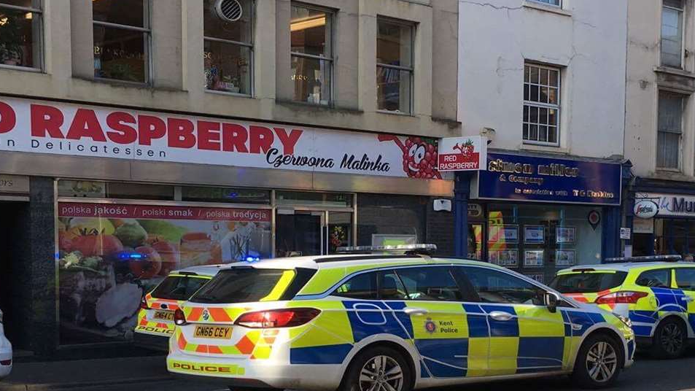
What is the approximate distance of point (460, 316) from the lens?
32.2 feet

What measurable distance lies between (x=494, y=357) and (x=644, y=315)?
4983 millimetres

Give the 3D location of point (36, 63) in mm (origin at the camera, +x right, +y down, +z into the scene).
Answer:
(-4522, -1901, 15650)

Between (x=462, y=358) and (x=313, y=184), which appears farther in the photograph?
(x=313, y=184)

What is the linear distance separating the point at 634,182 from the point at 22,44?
1335 cm

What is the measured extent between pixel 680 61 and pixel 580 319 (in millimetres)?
15139

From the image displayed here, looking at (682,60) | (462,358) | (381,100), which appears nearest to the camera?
(462,358)

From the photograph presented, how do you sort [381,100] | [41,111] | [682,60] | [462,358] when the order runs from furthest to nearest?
1. [682,60]
2. [381,100]
3. [41,111]
4. [462,358]

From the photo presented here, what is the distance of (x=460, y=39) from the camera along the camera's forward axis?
2024 centimetres

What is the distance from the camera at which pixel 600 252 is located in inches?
891

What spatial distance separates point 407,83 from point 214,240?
509 cm

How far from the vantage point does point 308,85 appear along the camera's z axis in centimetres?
1842

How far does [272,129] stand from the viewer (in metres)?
17.5

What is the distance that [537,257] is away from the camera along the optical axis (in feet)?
71.2

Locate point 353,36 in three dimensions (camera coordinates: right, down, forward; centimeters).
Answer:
(13, -286, 1874)

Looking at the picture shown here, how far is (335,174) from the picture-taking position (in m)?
18.2

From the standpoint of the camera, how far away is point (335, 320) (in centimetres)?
899

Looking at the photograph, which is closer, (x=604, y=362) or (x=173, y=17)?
(x=604, y=362)

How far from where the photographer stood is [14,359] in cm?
1530

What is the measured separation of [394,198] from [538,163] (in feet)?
11.9

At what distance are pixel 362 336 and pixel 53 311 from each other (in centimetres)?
766

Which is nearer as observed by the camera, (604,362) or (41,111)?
(604,362)

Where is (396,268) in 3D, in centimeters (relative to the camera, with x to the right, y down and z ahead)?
(47, 69, 968)
